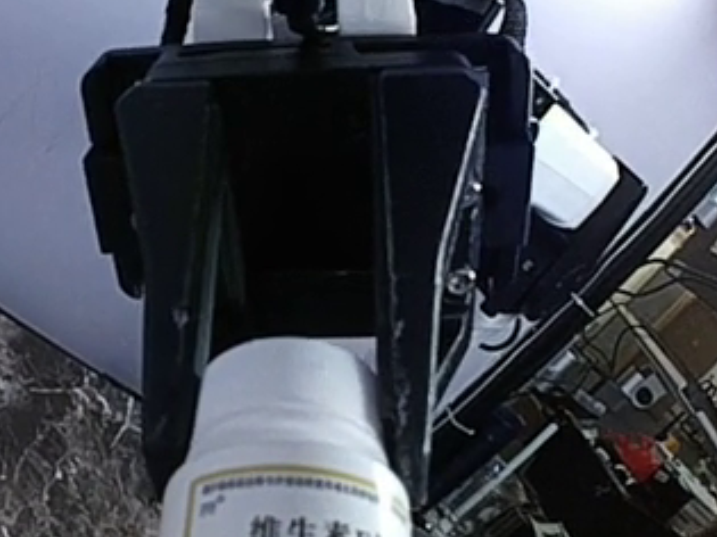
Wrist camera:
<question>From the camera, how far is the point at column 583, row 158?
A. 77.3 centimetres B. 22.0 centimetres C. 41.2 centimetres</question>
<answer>C</answer>
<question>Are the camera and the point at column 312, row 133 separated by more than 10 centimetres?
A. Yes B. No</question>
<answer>A</answer>
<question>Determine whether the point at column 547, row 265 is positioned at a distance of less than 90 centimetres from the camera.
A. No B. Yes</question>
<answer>B</answer>
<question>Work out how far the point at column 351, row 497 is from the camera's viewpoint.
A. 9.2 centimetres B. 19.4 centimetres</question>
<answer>A</answer>
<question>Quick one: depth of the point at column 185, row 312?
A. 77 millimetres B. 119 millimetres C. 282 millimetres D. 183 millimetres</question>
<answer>B</answer>
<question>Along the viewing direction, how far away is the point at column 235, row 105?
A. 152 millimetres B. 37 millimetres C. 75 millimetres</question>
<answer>A</answer>
